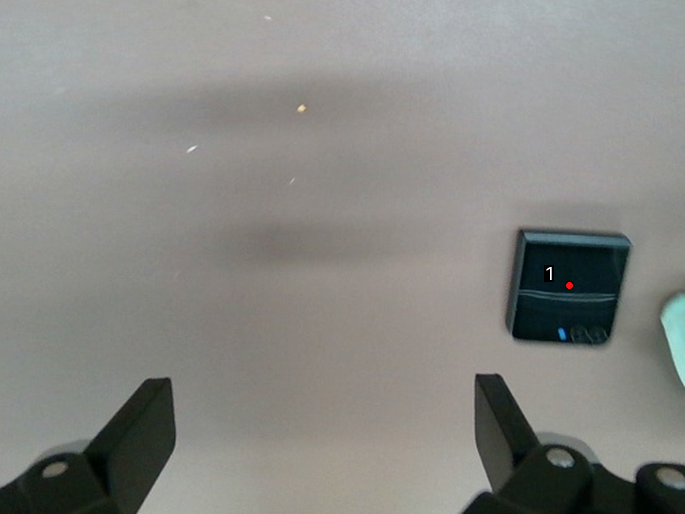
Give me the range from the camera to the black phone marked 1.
around 35.3 centimeters

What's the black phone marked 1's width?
around 7.5 centimeters

